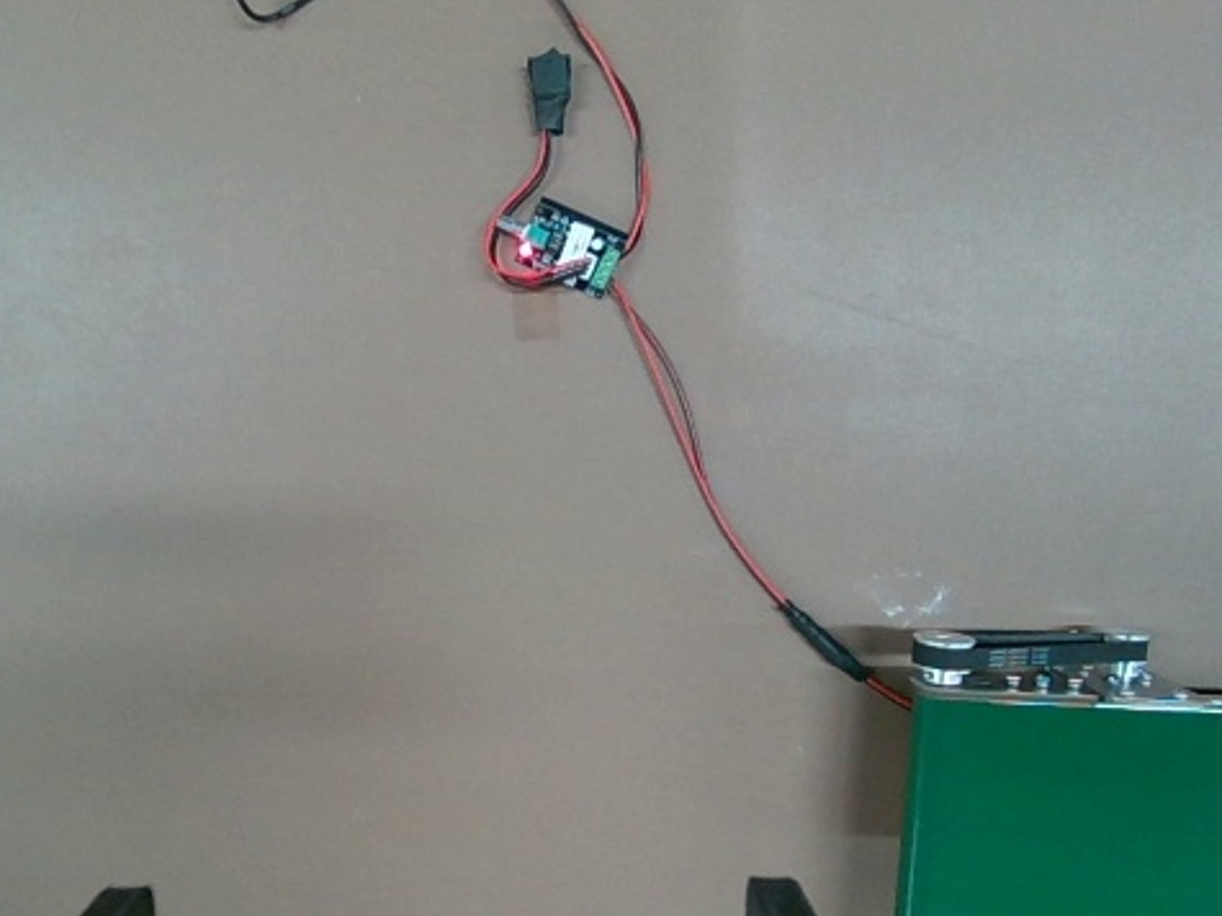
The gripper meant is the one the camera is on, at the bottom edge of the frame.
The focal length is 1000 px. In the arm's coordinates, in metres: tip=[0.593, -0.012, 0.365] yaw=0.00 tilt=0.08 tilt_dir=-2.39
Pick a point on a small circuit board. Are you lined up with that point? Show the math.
Small circuit board: pixel (564, 248)
Going straight down, the gripper lands at: (542, 544)
Gap right in the image ≈ 0.014 m
Gap up in the image ≈ 0.151 m
Image right, in the arm's axes = (cos(yaw), sin(yaw)) = (cos(0.00), sin(0.00)) = (1.000, 0.000)
Image up, in the arm's axes = (-sin(yaw), cos(yaw)) = (0.000, 1.000)
Move = gap right × image right + gap up × image up = 0.014 × (1.000, 0.000) + 0.151 × (0.000, 1.000) = (0.014, 0.151) m
New position = tip + move = (0.593, -0.012) + (0.014, 0.151) = (0.607, 0.139) m
Length of the move = √(0.014² + 0.151²) = 0.152 m
Lined up (within 0.02 m)? 0.152 ≥ 0.02, so no
